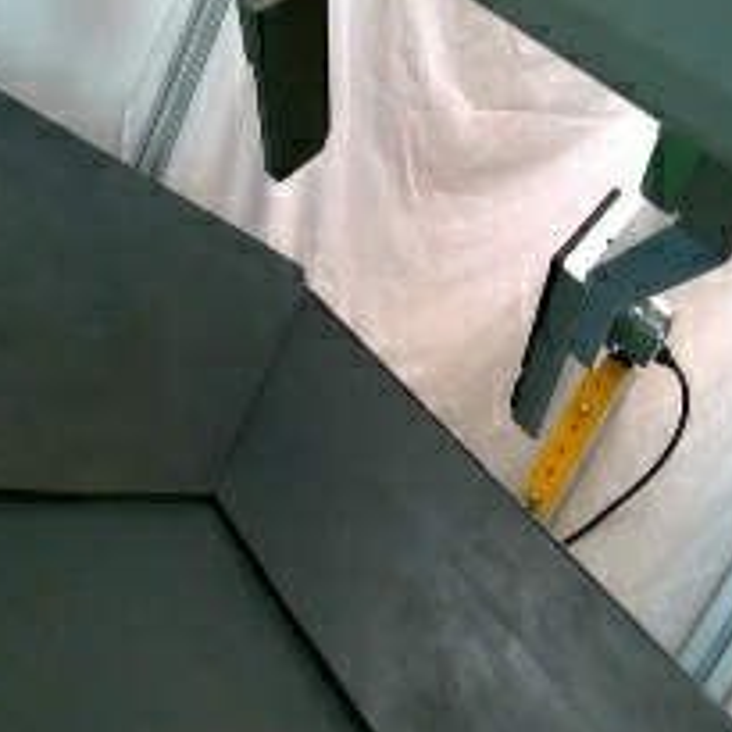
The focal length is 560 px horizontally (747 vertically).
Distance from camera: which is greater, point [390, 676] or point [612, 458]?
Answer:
point [612, 458]
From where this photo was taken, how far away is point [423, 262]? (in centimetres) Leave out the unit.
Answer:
72.2
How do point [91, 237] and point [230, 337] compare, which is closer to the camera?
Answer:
point [91, 237]
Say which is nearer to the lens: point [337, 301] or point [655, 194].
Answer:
point [655, 194]
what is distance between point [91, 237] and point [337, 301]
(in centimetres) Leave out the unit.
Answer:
38.2
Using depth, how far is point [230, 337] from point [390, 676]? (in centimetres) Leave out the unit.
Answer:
27.8
